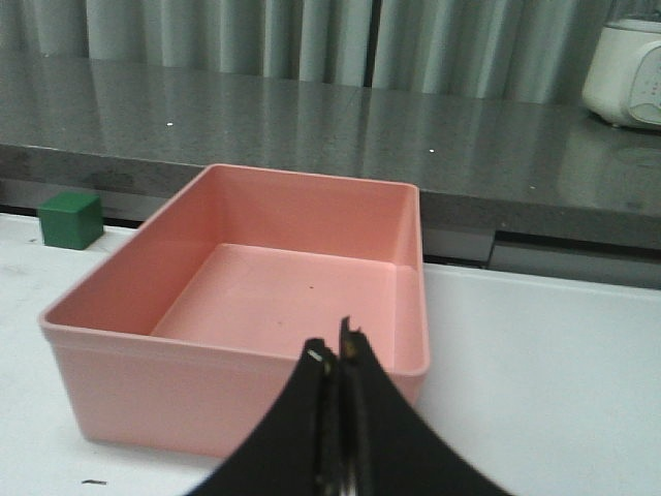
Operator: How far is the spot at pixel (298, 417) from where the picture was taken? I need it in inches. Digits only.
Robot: 3.2
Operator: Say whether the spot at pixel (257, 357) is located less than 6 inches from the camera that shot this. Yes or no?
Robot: no
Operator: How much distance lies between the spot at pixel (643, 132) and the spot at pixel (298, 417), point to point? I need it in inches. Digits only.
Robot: 40.4
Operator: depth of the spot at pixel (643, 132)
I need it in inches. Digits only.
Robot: 35.9
